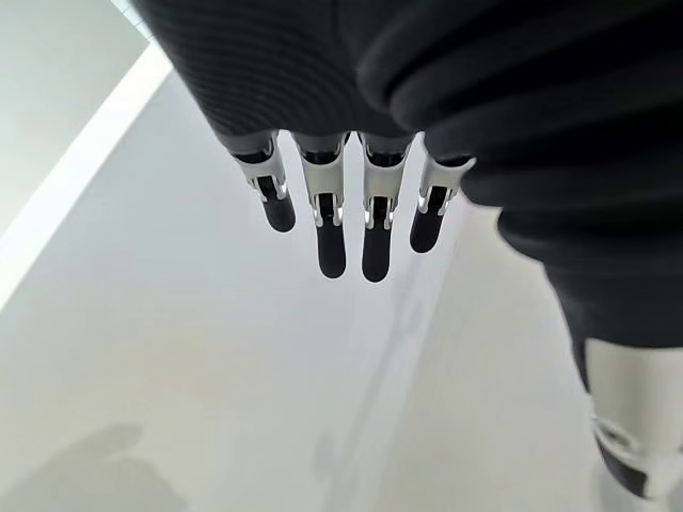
> Where along the depth axis is pixel <529, 56>, counting from the camera?
about 4.7 cm
> What's the camera's distance to pixel <616, 315>?
about 7.5 cm
> Range to pixel <388, 212>?
about 16.1 cm
> How far back from the lens is pixel <302, 129>?
about 7.9 cm
> Please give distance of pixel <616, 315> from pixel <302, 129>.
about 8.3 cm
> Between pixel <529, 56> and pixel <476, 488>, how far is it?
about 50.2 cm
